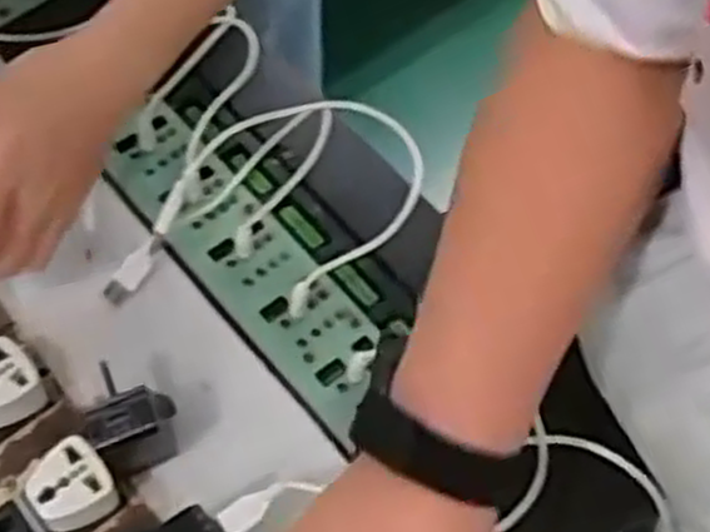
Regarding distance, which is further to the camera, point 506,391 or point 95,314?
point 95,314

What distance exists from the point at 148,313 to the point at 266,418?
0.293ft

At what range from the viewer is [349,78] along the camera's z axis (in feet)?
5.464

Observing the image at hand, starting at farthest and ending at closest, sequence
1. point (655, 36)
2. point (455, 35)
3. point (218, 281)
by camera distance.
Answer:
point (455, 35) → point (218, 281) → point (655, 36)

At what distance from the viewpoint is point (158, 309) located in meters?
0.543

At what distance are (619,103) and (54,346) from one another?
32.6 cm

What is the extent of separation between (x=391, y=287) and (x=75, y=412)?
0.193m

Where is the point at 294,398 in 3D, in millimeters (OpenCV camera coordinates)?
(-33, 72, 532)

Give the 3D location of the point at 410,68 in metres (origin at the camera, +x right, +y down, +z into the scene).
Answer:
(0.091, -0.332, 1.639)

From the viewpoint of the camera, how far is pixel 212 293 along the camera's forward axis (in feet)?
1.880

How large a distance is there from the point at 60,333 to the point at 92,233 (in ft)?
0.217

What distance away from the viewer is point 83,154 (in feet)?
1.615

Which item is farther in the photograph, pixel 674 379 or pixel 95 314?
pixel 95 314

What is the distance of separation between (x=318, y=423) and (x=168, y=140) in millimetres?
212

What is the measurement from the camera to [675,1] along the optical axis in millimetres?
318

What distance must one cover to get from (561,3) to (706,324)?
0.472ft

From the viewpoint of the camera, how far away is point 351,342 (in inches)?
22.07

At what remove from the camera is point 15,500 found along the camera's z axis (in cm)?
49.5

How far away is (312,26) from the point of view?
895mm

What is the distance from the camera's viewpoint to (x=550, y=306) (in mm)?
405

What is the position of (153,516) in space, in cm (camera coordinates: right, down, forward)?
(-10.5, 13.0, 50.3)

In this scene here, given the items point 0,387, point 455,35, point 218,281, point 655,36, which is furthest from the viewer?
point 455,35

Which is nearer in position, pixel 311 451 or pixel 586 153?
pixel 586 153
